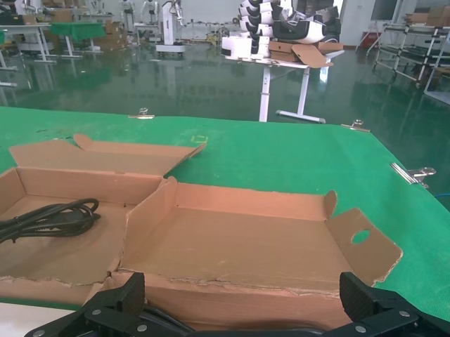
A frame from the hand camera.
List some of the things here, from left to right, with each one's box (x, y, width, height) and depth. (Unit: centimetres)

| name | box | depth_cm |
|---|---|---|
| coiled black cable | [0, 199, 101, 45] | 35.2 |
| green covered table | [0, 107, 450, 213] | 56.1 |
| brown cardboard box | [0, 135, 202, 169] | 40.1 |
| white table | [0, 303, 72, 34] | 26.6 |
| white table | [0, 23, 56, 40] | 410.9 |
| brown cardboard box | [22, 15, 15, 10] | 402.8 |
| brown cardboard box | [51, 9, 22, 13] | 434.6 |
| green covered table | [51, 22, 55, 36] | 438.7 |
| brown cardboard box | [105, 20, 19, 16] | 470.3 |
| brown cardboard box | [108, 178, 293, 151] | 31.3 |
| white table | [134, 22, 26, 24] | 472.7 |
| white robot | [156, 0, 30, 55] | 438.4 |
| white table | [225, 51, 119, 73] | 158.8 |
| silver binder clip | [341, 119, 29, 13] | 73.7 |
| silver binder clip | [391, 163, 46, 25] | 50.4 |
| brown cardboard box | [406, 13, 23, 11] | 360.0 |

